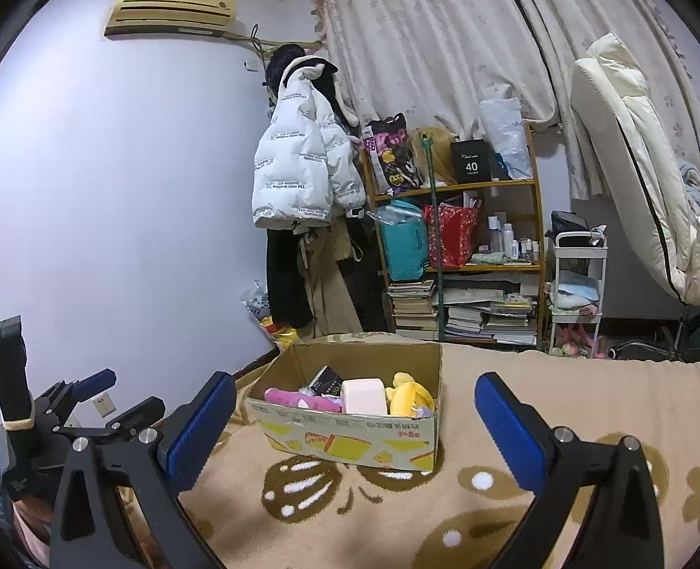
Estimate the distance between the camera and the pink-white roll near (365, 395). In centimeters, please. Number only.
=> 33
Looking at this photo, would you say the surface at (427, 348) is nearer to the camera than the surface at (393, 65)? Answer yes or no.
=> Yes
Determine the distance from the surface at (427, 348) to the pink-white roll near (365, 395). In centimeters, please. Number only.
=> 12
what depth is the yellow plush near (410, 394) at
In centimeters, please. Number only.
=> 34
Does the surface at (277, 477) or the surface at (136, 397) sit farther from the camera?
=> surface at (136, 397)
